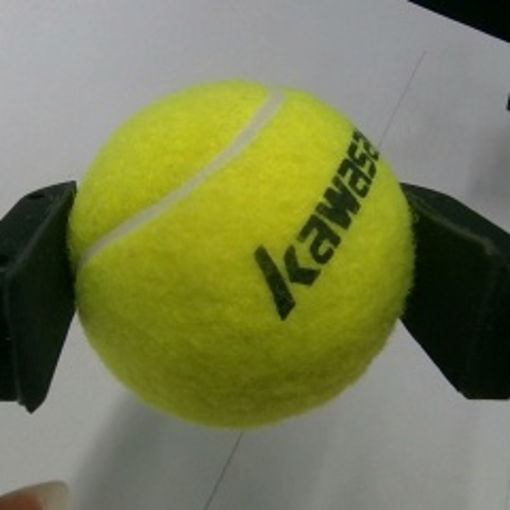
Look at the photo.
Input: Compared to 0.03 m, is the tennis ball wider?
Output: Yes
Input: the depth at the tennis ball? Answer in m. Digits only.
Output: 0.074
